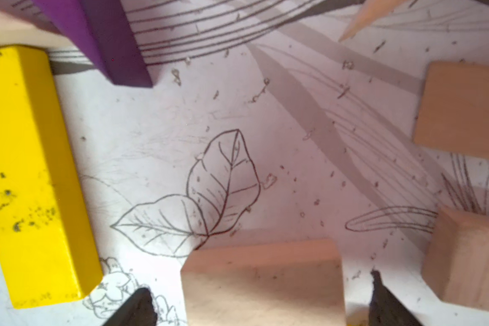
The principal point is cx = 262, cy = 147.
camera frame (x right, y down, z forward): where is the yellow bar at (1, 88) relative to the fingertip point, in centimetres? (-9.1, -6.8, 0.4)
